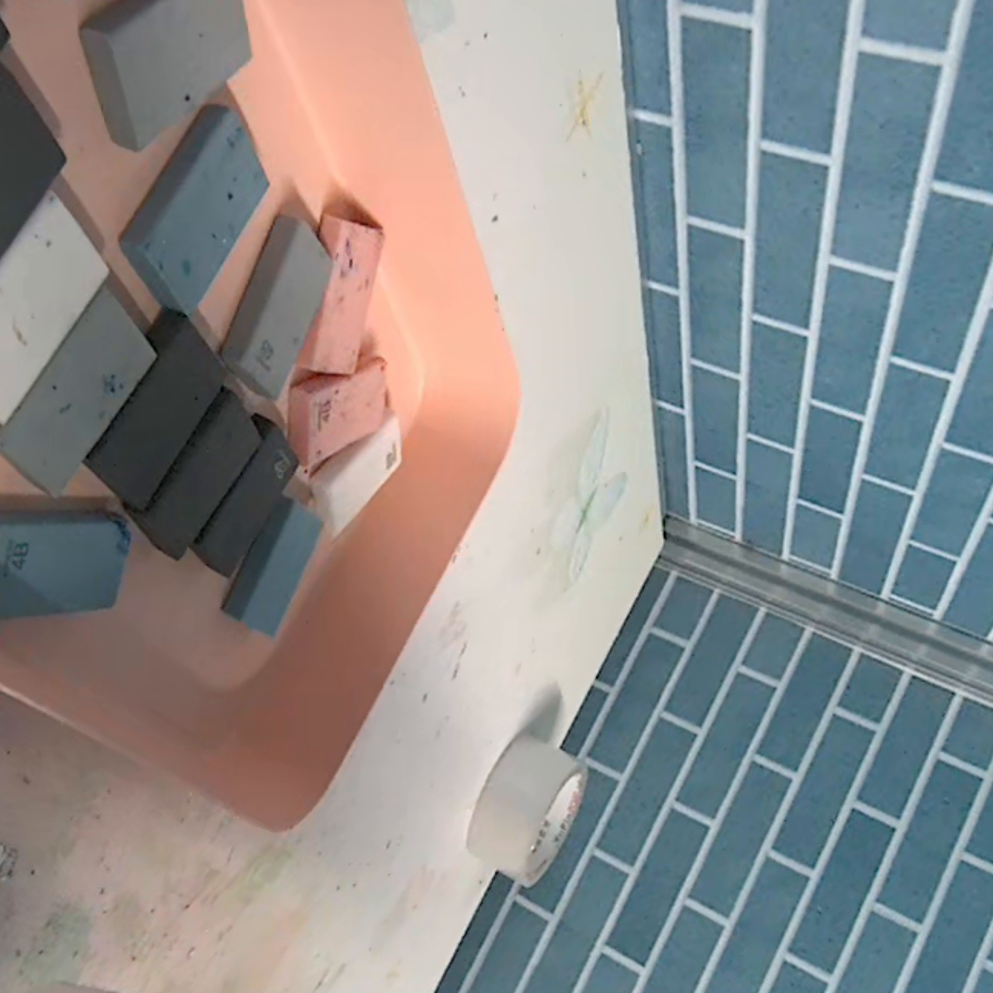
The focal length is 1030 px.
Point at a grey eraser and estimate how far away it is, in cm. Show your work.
Pixel: (101, 362)
Endpoints: (14, 466), (136, 325)
Apparent size = √((136 - 14)² + (466 - 325)²) = 186 px
Physical size ≈ 4.5 cm
Distance from the camera = focal length · physical size / apparent size = 1030 · 4.5 / 186 = 24.9 cm
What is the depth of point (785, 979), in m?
0.791
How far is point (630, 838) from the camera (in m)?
0.853
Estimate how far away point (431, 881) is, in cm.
69.0
